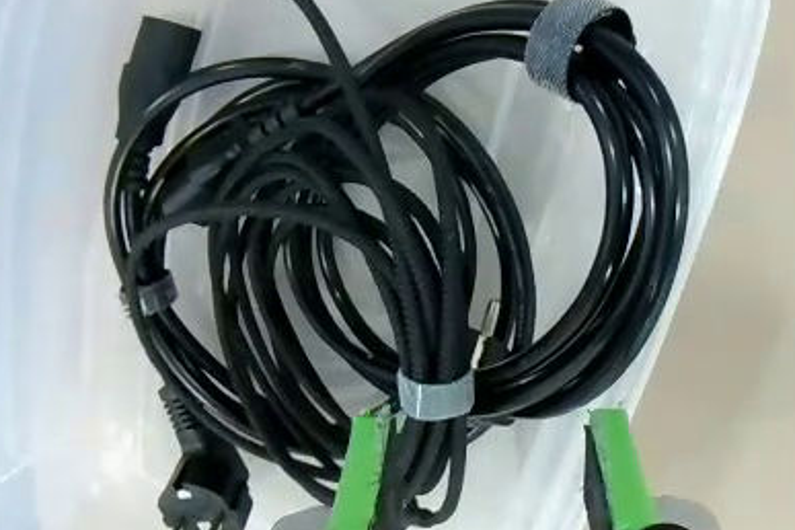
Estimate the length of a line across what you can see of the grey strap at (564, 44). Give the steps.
Physical size ~ 2.3 cm
Edge pixels: (530, 75), (610, 5)
Size in the image = sqrt((610 - 530)**2 + (75 - 5)**2) = 106 px
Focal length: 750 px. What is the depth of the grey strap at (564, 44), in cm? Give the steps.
Distance from the camera = focal length * physical size / size in the image = 750 * 2.3 / 106 = 16.3 cm
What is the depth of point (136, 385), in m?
0.290
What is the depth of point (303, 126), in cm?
21.4
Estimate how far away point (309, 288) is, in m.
0.248
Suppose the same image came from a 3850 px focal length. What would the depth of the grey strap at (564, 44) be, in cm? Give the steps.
Distance from the camera = focal length * physical size / size in the image = 3850 * 2.3 / 106 = 83.5 cm
